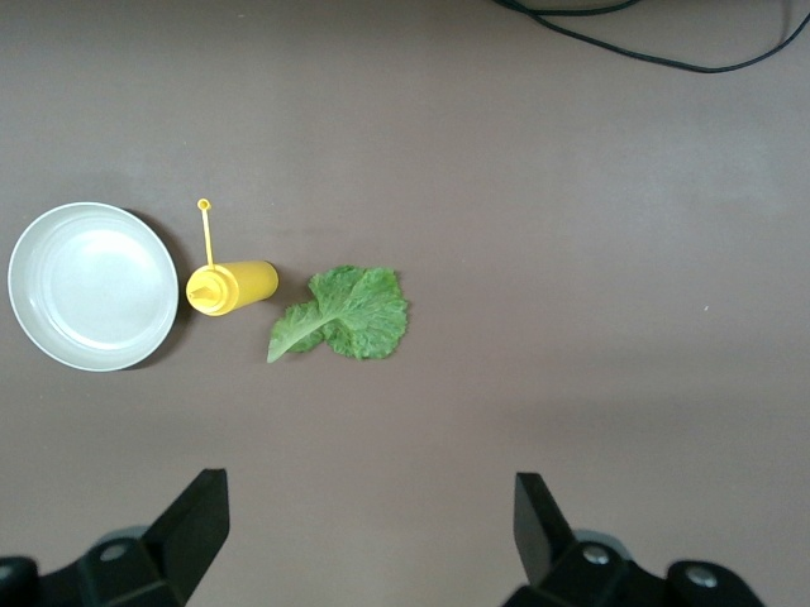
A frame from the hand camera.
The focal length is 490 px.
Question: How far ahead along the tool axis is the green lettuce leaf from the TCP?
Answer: 410 millimetres

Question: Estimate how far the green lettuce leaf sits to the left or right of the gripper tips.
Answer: 43 millimetres left

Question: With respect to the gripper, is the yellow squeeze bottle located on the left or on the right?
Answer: left

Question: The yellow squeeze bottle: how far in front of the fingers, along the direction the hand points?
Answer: 281 millimetres

